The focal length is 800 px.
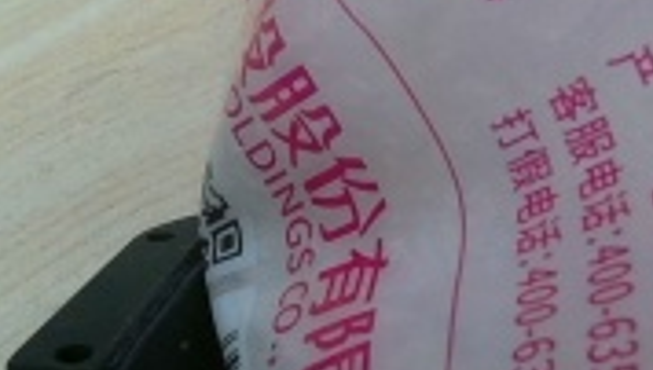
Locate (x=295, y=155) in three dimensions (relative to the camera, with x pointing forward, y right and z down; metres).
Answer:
(0.082, -0.003, -0.003)

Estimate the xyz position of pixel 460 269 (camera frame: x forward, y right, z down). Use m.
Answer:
(0.071, 0.012, 0.008)

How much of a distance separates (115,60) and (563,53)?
0.272 ft

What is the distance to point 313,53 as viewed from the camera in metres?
0.079

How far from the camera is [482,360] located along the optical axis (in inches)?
2.53

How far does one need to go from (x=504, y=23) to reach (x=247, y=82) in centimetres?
2.8

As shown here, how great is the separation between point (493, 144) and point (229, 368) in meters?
0.036

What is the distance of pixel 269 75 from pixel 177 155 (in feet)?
0.147

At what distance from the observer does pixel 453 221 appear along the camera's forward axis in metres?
0.073

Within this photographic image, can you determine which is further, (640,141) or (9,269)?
(9,269)

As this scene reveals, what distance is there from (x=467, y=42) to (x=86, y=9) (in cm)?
8.3

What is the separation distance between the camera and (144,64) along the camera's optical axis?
13.2cm

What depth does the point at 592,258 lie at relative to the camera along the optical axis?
0.062 metres

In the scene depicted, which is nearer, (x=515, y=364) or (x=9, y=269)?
(x=515, y=364)

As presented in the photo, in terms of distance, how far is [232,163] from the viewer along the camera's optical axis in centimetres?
8.6

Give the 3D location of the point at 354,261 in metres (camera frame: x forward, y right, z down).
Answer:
(0.078, 0.003, 0.008)

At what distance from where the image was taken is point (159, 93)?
0.129m

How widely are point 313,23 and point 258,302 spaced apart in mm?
28

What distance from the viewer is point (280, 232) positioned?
84 millimetres

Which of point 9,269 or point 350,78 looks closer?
point 350,78

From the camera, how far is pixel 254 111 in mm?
84
